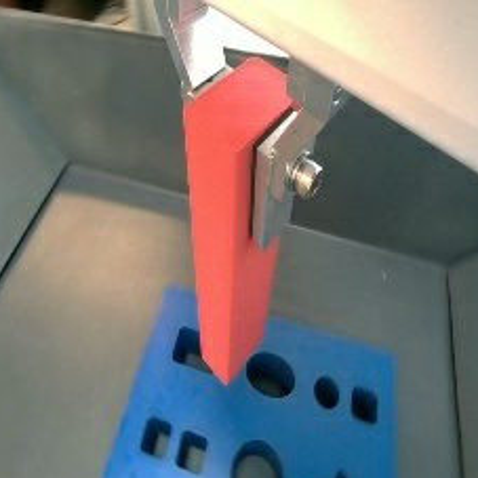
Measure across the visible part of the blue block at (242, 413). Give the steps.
Actual span ≈ 23.4 cm
Opposite edges: (125, 413), (392, 413)
Span in pixels = 392 - 125 = 267 px
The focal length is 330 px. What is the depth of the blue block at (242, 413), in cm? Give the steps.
Distance from the camera = focal length × actual span / span in pixels = 330 × 23.4 / 267 = 28.9 cm
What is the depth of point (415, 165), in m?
0.35
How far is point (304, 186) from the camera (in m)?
0.11
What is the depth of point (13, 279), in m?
0.41
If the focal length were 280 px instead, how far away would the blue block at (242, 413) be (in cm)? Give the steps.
Distance from the camera = focal length × actual span / span in pixels = 280 × 23.4 / 267 = 24.5 cm
